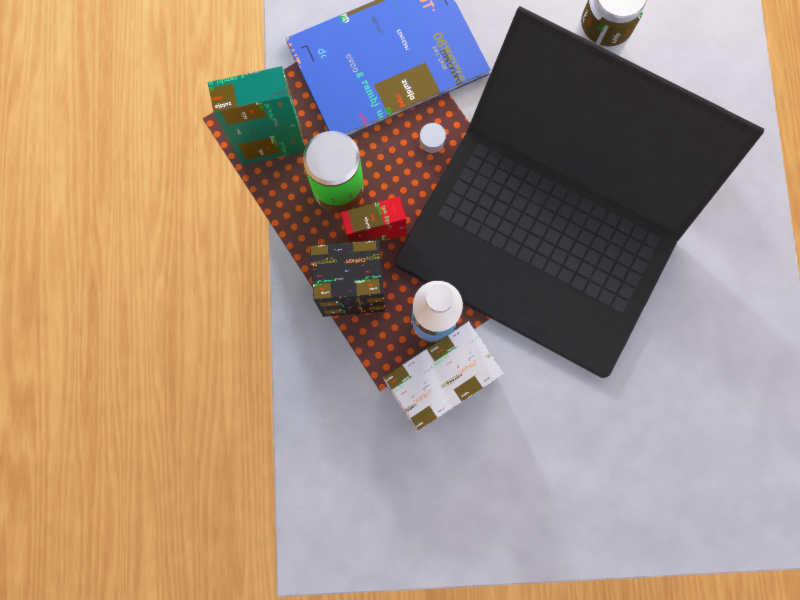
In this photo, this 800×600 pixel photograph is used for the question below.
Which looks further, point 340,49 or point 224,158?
point 224,158

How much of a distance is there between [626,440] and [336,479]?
36.0 centimetres

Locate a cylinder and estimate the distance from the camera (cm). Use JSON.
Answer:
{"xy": [432, 137], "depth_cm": 106.7}

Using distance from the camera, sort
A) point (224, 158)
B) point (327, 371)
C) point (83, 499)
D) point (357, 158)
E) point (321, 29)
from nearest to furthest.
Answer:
1. point (357, 158)
2. point (327, 371)
3. point (321, 29)
4. point (83, 499)
5. point (224, 158)

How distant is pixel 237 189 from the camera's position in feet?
6.505

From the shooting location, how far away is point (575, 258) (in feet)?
3.435

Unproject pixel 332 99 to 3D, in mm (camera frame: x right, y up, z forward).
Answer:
(-89, 263, 1084)

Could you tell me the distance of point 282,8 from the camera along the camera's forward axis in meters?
1.122

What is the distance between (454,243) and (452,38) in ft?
0.920

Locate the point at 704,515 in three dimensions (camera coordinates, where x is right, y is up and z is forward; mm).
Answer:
(370, -262, 1004)

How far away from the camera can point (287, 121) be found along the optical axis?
3.216ft

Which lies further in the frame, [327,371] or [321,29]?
[321,29]

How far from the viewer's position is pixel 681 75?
3.629 feet

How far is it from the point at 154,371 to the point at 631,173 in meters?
1.272

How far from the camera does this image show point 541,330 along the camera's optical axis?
40.61 inches

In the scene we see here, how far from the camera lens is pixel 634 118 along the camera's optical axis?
96.2cm

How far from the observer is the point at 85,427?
1.881 m

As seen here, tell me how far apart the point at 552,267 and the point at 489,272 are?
3.15 inches
